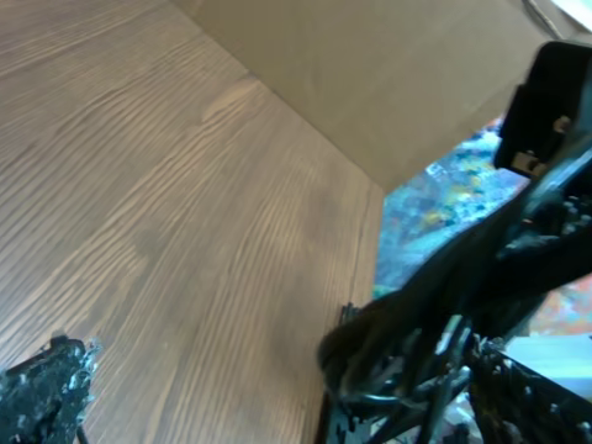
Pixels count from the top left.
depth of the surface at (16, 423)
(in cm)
7
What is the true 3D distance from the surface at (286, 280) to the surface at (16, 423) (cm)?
55
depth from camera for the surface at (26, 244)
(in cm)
40
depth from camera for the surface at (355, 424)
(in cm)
51
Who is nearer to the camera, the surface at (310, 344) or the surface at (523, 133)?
surface at (523, 133)
